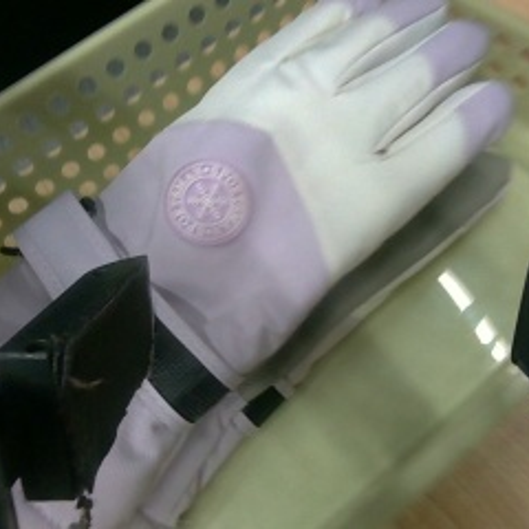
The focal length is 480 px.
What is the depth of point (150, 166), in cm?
18.0
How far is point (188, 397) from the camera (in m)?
0.147
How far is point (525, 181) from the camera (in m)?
0.225
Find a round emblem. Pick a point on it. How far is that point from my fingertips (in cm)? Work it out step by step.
Where the fingertips would meet: at (323, 292), depth ≈ 11.2 cm
Round emblem: at (206, 201), depth ≈ 16.4 cm
Ahead = object depth - fingertip depth = 16.4 - 11.2 = 5.2 cm
Right of the fingertips ≈ -3.6 cm
Down from the fingertips ≈ -2.8 cm
Distance = sqrt(ahead^2 + right^2 + down^2) = sqrt(5.2^2 + (-3.6)^2 + (-2.8)^2) = 6.9 cm
